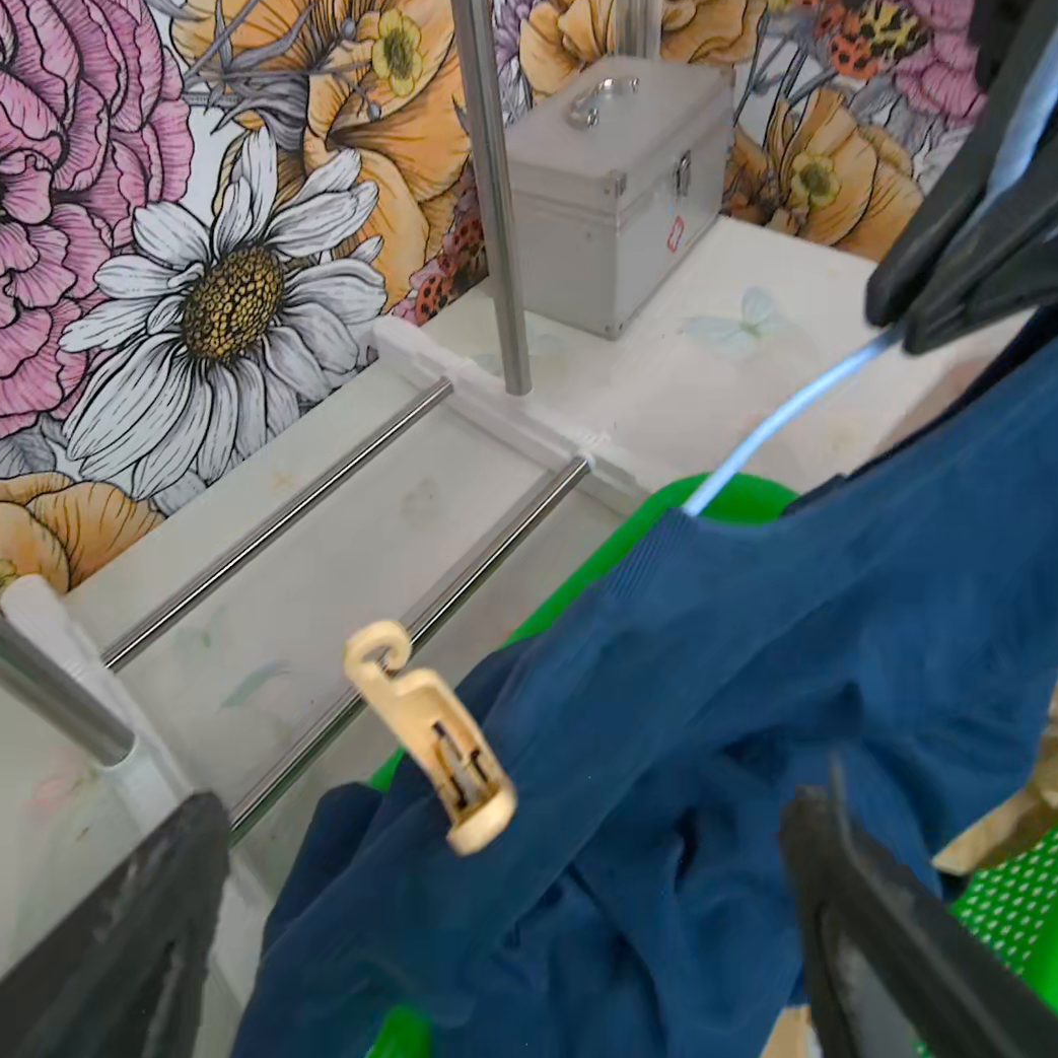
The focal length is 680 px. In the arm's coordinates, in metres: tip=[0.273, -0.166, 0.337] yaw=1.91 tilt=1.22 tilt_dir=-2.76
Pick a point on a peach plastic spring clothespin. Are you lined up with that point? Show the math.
Peach plastic spring clothespin: at (485, 798)
Going straight down, the gripper lands at: (575, 1013)
Gap right in the image ≈ -0.014 m
Gap up in the image ≈ 0.024 m
Image right, in the arm's axes = (cos(yaw), sin(yaw)) = (cos(1.91), sin(1.91)) = (-0.333, 0.943)
Image up, in the arm's axes = (-sin(yaw), cos(yaw)) = (-0.943, -0.333)
Move = gap right * image right + gap up * image up = -0.014 * (-0.333, 0.943) + 0.024 * (-0.943, -0.333) = (-0.018, -0.021) m
Goal = tip + move = (0.273, -0.166) + (-0.018, -0.021) = (0.255, -0.187) m
Length of the move = sqrt((-0.018)^2 + (-0.021)^2) = 0.028 m
Lined up (within 0.02 m)? 0.028 >= 0.02, so no
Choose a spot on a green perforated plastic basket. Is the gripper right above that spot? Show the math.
Green perforated plastic basket: at (1046, 904)
Going straight down, the gripper lands at: (575, 1013)
Gap right in the image ≈ 0.199 m
Gap up in the image ≈ 0.036 m
Image right, in the arm's axes = (cos(yaw), sin(yaw)) = (cos(1.91), sin(1.91)) = (-0.333, 0.943)
Image up, in the arm's axes = (-sin(yaw), cos(yaw)) = (-0.943, -0.333)
Move = gap right * image right + gap up * image up = 0.199 * (-0.333, 0.943) + 0.036 * (-0.943, -0.333) = (-0.100, 0.176) m
Goal = tip + move = (0.273, -0.166) + (-0.100, 0.176) = (0.173, 0.010) m
Length of the move = sqrt((-0.100)^2 + 0.176^2) = 0.202 m
Lined up (within 0.02 m)? 0.202 >= 0.02, so no
